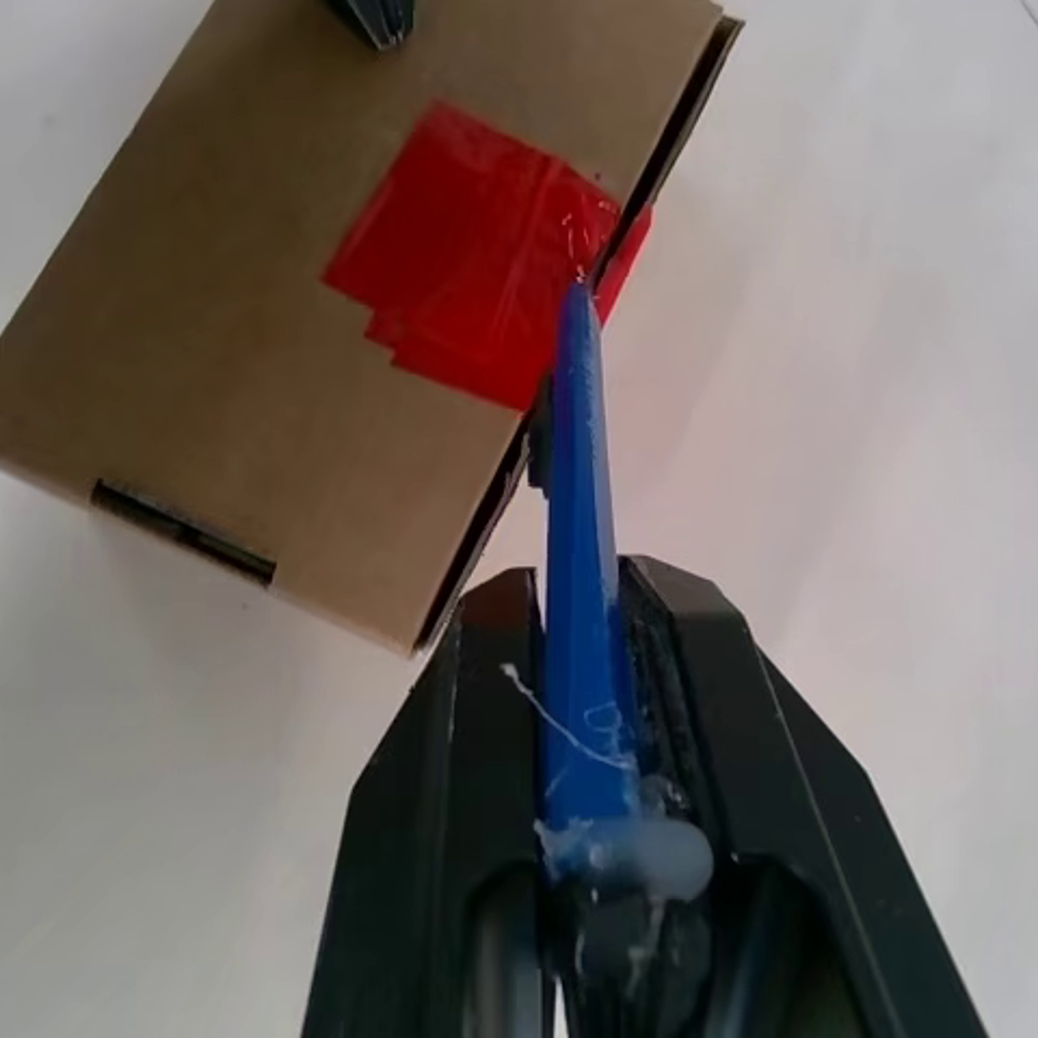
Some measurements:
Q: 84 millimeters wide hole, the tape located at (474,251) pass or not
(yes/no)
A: Yes.
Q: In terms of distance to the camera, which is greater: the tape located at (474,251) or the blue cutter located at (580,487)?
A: tape
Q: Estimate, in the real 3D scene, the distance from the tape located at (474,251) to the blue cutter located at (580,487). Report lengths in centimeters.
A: 7.0
